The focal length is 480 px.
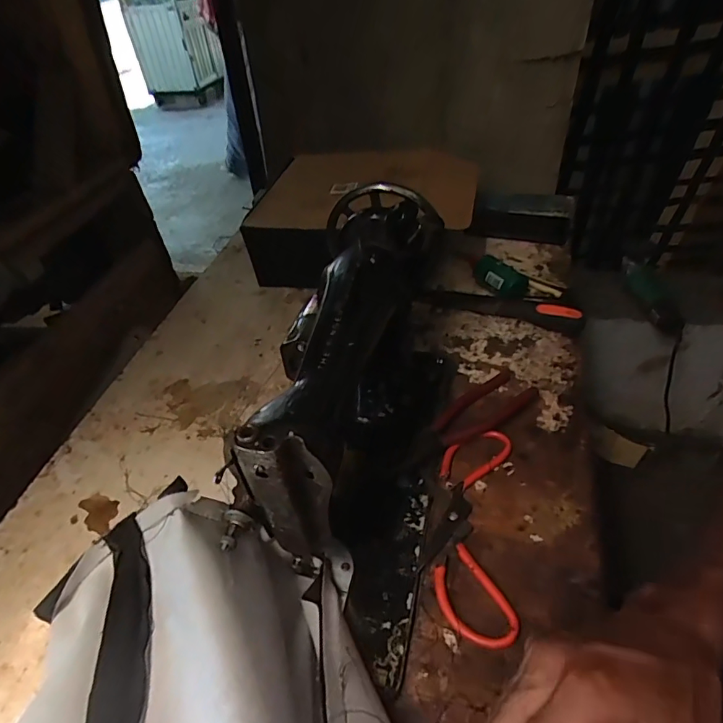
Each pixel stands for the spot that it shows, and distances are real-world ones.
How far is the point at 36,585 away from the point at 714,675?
1.703 feet

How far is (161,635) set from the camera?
1.072ft

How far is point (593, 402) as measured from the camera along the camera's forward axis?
4.449ft

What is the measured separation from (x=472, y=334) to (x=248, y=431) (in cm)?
40.6

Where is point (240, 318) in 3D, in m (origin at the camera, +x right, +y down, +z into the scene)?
(-0.176, -0.062, 0.694)

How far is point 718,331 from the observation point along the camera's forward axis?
113.9 cm

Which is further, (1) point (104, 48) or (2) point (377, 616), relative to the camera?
(1) point (104, 48)

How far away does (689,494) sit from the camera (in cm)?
123.2

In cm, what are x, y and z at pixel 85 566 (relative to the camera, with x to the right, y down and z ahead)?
(-21.3, 15.8, 36.9)

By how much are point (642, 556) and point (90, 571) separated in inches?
54.50

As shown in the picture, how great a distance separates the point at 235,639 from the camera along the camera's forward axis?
300 mm

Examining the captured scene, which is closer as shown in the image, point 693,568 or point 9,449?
point 9,449

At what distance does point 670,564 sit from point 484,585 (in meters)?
1.18

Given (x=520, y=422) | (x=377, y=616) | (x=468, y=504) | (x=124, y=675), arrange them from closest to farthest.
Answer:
(x=124, y=675), (x=377, y=616), (x=468, y=504), (x=520, y=422)

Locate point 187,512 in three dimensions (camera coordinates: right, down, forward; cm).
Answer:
(-12.8, 11.1, 35.1)

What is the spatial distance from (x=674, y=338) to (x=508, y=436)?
905 mm

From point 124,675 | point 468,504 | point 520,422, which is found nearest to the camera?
point 124,675

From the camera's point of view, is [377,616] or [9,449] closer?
[377,616]

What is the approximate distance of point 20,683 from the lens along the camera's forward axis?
1.260ft

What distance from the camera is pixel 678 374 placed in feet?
4.06

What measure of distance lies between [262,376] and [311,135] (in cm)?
92.8

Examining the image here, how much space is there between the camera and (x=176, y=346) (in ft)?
2.16

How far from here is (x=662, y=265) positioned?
1402mm
